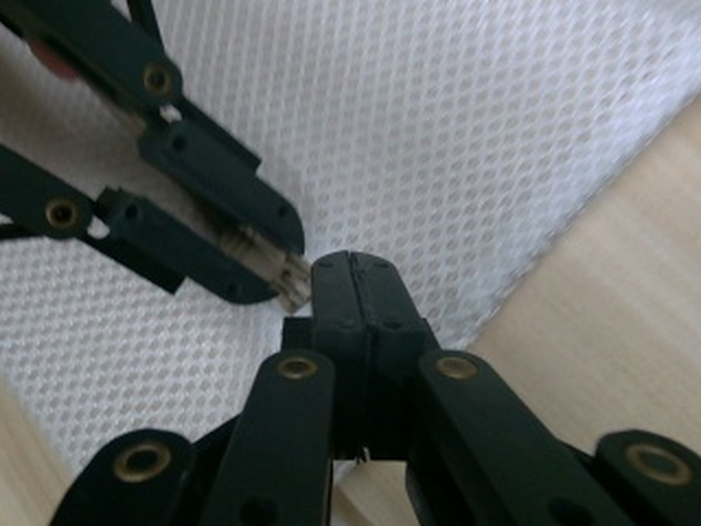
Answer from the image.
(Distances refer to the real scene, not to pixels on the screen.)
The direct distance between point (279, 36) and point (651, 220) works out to 0.109 metres.
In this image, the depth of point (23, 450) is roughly 0.124 metres.
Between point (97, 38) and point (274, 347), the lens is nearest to point (97, 38).
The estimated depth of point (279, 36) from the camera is 0.135 metres.
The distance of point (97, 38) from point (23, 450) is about 0.112 metres.
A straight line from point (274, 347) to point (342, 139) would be 0.059 metres long.
